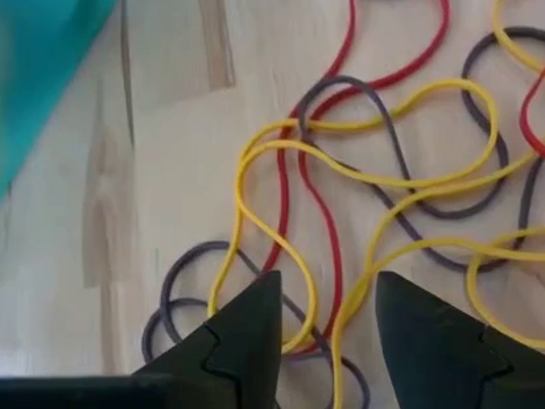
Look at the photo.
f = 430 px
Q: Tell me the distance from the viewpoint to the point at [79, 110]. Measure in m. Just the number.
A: 0.177
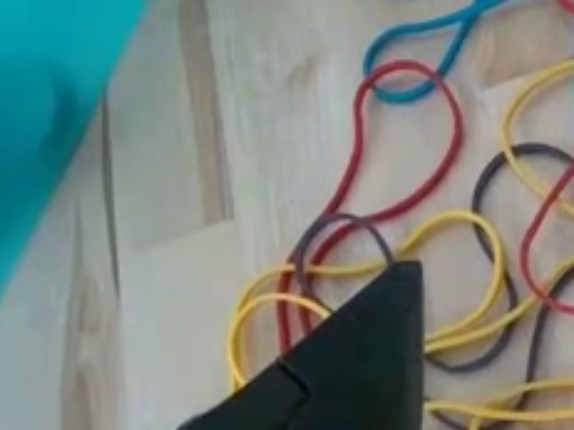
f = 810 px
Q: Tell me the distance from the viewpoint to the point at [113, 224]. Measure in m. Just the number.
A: 0.285
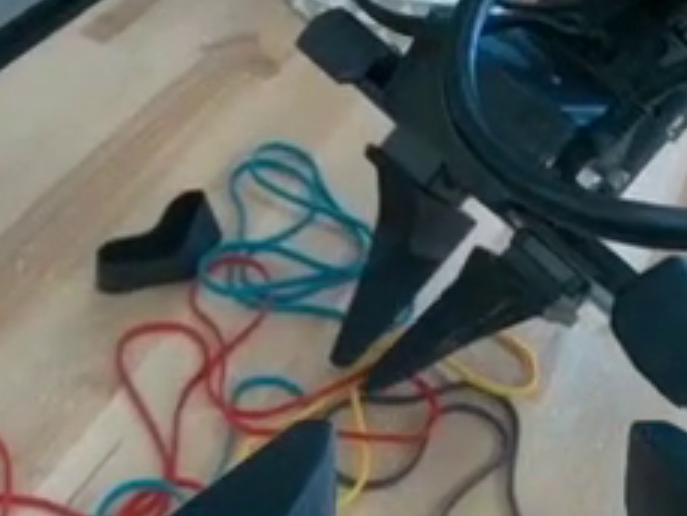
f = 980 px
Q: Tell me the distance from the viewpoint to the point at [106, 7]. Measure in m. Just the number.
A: 0.494
